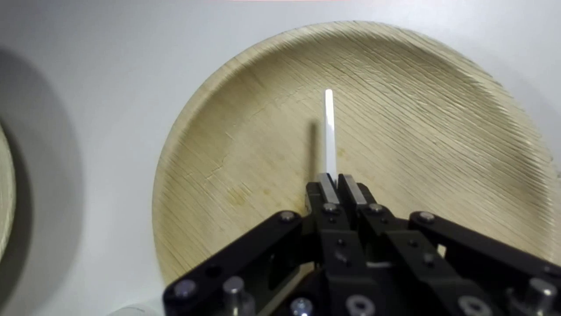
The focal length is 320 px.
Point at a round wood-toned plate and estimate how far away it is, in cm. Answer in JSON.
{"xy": [441, 146], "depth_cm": 20.8}
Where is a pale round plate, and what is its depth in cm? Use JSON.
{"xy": [6, 163], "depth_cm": 23.9}
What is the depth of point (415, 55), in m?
0.198
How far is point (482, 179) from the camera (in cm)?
20.3
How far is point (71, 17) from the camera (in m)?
0.256
